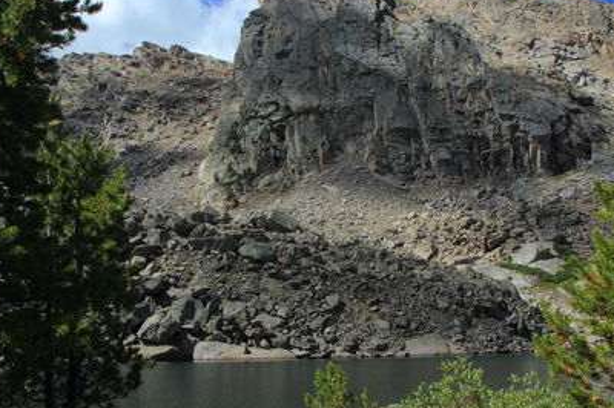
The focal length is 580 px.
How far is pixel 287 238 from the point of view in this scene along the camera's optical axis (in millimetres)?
66714

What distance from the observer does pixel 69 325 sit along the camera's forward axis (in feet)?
36.9

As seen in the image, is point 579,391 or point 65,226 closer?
point 579,391

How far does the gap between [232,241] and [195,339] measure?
13.7 metres

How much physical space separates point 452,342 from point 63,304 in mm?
45110

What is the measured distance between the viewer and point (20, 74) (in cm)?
1017

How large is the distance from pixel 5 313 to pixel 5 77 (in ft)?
12.8

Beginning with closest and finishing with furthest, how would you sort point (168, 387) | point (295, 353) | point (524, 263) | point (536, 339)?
1. point (536, 339)
2. point (168, 387)
3. point (295, 353)
4. point (524, 263)

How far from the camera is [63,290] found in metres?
11.4

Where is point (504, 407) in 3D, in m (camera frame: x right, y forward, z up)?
(4.71, 13.58, -4.85)

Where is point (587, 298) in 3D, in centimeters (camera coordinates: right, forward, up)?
(584, 1172, -197)

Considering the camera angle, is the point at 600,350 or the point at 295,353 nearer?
the point at 600,350

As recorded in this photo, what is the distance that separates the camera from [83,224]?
14165mm

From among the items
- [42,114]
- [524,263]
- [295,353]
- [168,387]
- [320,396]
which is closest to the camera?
[42,114]

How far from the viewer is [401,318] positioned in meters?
52.8

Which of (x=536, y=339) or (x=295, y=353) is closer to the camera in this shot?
(x=536, y=339)

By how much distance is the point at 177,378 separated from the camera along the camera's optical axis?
38.2 meters

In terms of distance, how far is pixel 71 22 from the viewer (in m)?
11.1

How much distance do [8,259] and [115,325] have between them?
15.4 feet

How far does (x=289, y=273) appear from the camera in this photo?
5663cm

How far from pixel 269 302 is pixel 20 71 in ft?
144

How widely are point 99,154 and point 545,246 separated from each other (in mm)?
70571

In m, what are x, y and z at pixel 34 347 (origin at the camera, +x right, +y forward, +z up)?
(-4.58, 10.34, -2.43)
